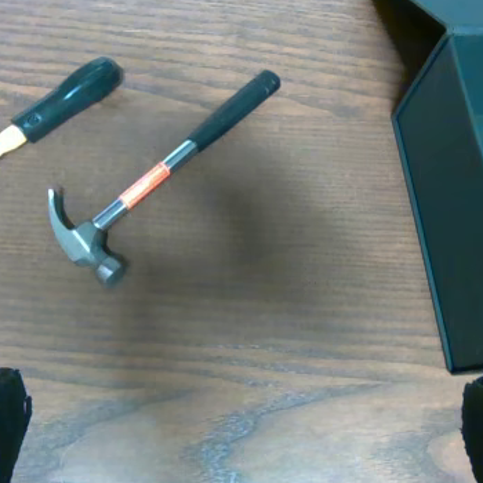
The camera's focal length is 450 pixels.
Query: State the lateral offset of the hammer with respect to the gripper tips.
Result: left: 3.7 inches
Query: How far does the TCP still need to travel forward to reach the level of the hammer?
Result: 6.2 inches
